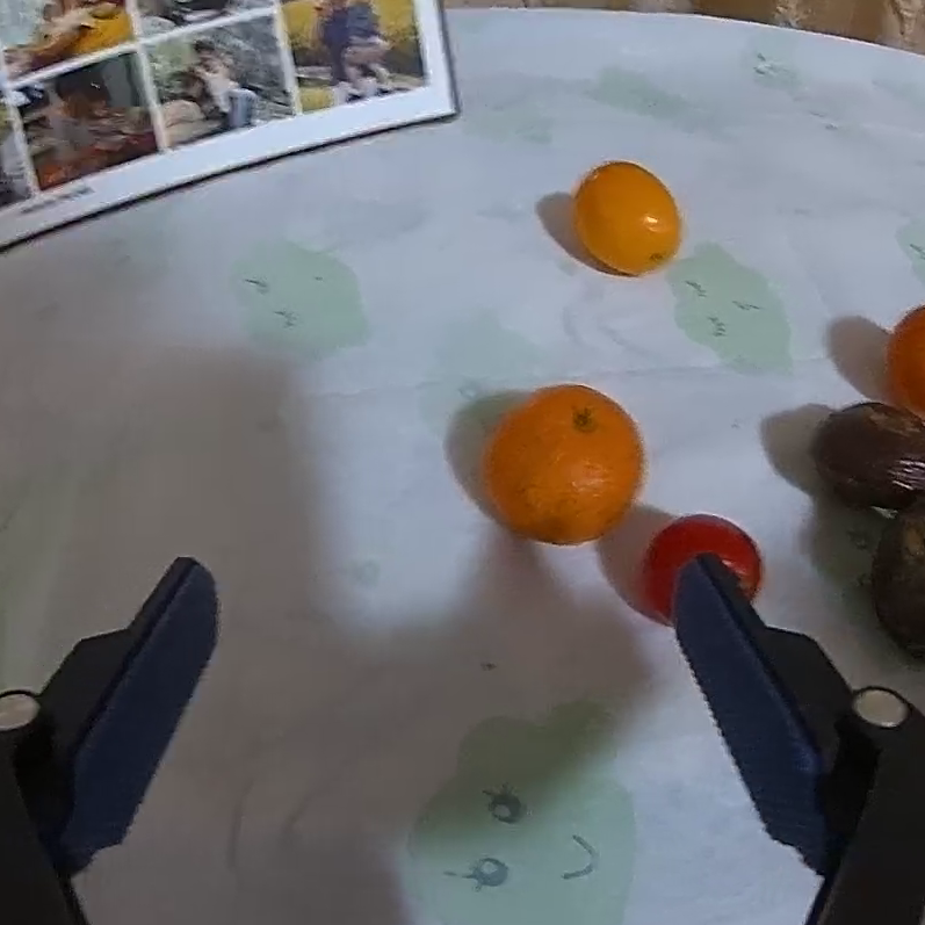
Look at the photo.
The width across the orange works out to 40 mm.
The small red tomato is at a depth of 151 mm.
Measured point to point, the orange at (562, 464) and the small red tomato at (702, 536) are 36 mm apart.
